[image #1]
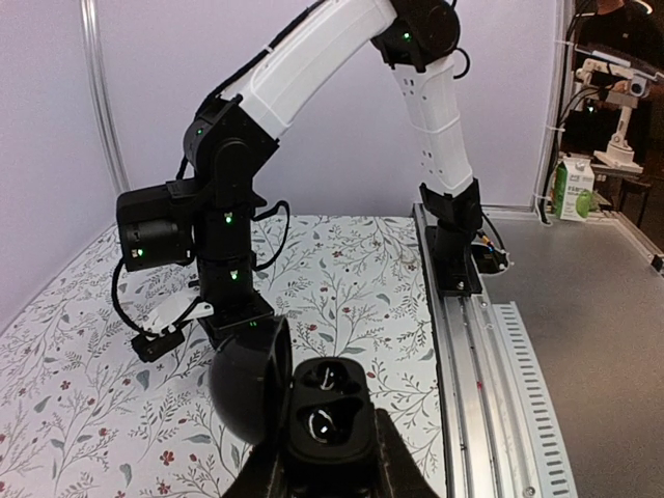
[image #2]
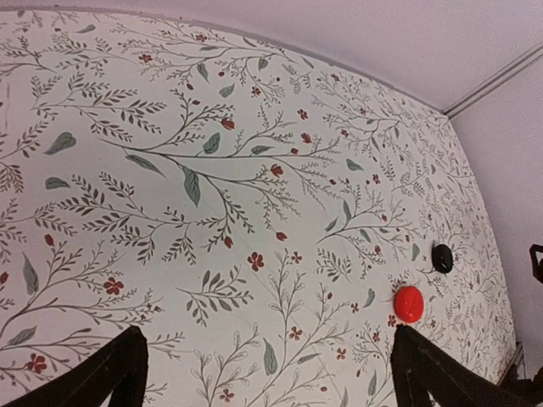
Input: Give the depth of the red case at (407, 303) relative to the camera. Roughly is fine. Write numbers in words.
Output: thirteen inches
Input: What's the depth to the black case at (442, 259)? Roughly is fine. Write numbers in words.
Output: sixteen inches
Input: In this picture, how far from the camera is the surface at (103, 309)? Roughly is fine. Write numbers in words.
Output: seven inches
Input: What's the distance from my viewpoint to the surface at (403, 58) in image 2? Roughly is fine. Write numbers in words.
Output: twenty-one inches
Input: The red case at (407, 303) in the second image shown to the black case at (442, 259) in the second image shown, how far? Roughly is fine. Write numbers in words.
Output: five inches
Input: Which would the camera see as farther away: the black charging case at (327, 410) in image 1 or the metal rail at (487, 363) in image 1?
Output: the metal rail
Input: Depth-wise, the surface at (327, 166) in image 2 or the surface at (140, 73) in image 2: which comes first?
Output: the surface at (140, 73) in image 2
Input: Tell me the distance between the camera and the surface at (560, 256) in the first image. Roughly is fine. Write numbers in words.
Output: twenty-two inches
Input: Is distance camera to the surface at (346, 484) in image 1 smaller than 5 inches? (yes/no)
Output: yes
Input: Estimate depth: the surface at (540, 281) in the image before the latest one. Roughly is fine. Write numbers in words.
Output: twenty inches
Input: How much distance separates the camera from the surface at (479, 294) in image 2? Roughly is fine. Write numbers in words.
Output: eighteen inches
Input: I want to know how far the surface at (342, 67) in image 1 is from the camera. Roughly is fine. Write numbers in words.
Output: twenty-five inches
